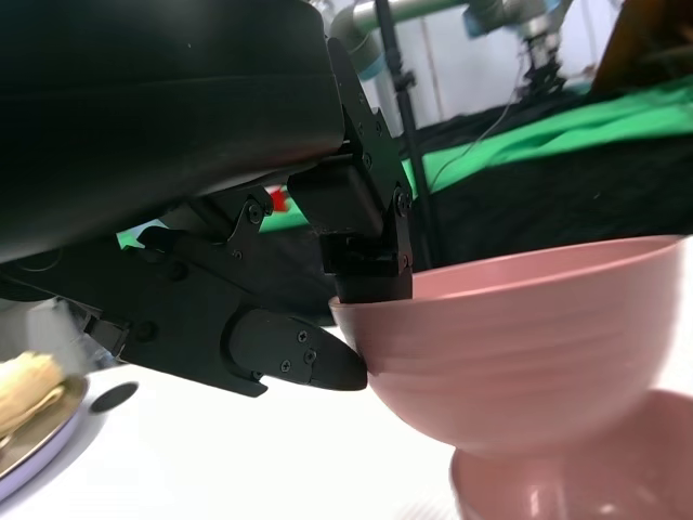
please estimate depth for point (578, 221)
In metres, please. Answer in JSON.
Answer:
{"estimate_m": 0.72}
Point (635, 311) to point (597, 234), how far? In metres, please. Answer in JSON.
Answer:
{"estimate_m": 0.70}
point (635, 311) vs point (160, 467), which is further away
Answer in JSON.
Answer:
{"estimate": "point (160, 467)"}
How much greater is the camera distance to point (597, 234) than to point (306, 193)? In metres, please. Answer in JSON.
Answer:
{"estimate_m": 0.60}
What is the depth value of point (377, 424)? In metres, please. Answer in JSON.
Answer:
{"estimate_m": 0.34}
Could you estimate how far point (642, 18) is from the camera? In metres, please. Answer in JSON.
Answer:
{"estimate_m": 0.81}
